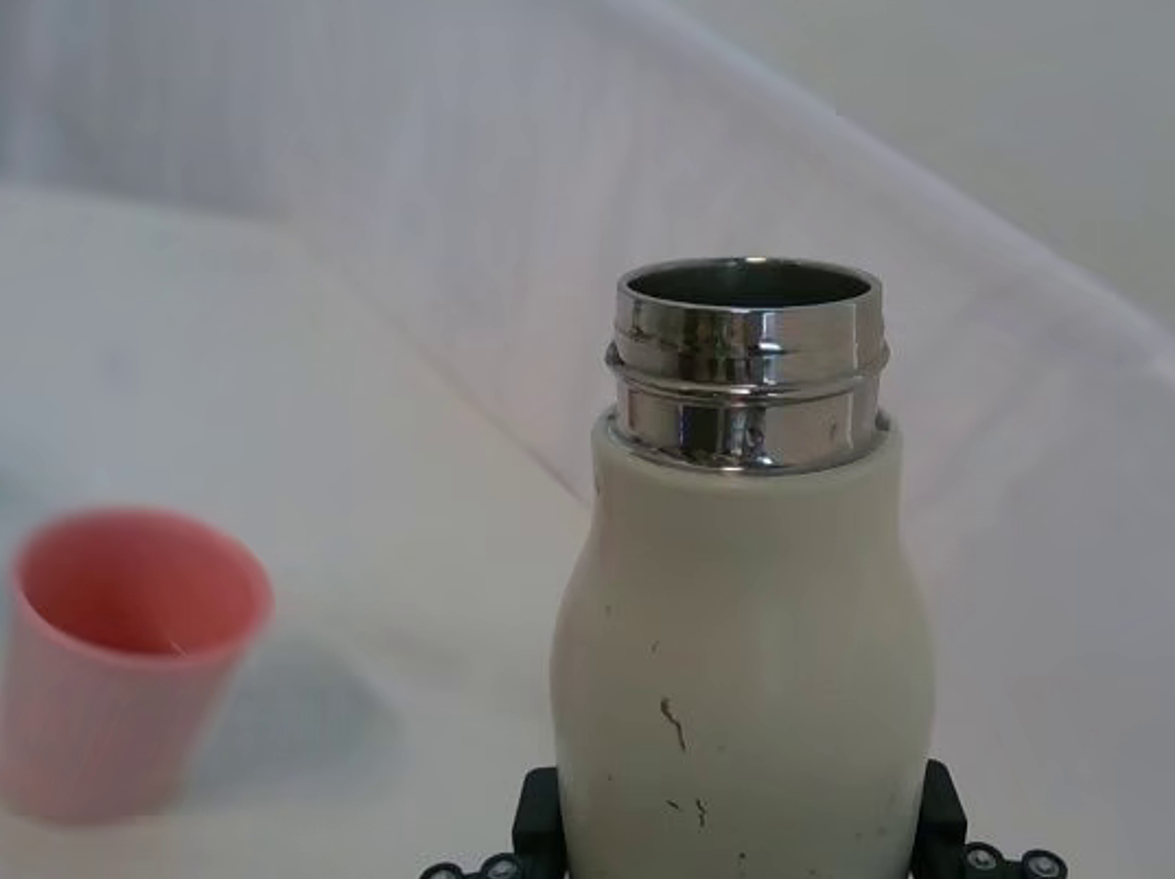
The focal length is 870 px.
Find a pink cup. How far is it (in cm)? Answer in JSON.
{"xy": [125, 661], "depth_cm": 22.8}
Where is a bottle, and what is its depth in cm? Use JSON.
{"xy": [740, 700], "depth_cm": 12.1}
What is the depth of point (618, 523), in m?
0.12
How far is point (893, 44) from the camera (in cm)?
48.2
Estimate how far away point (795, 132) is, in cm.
49.6
